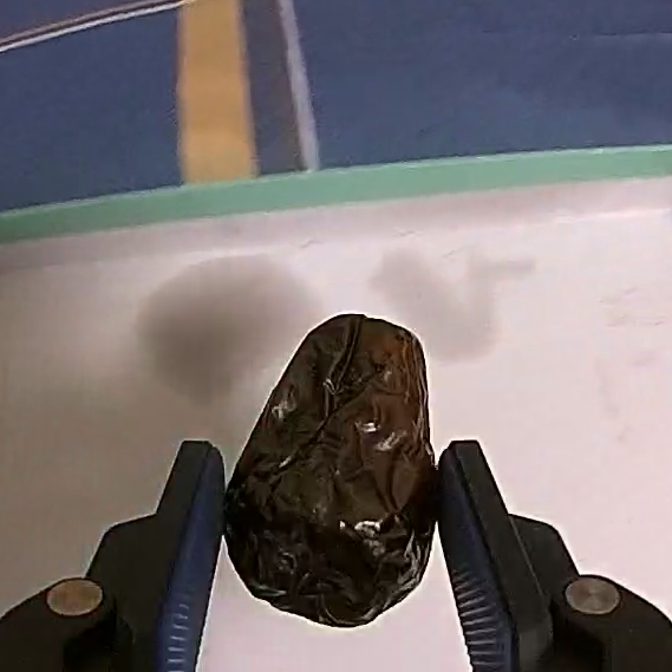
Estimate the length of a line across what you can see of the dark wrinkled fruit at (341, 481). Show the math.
True span ≈ 5.3 cm
Opposite edges: (296, 615), (396, 325)
Span in the image = √((396 − 296)² + (615 − 325)²) = 307 px
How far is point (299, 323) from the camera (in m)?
0.226
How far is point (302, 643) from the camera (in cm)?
17.7
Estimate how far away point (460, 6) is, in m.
0.291
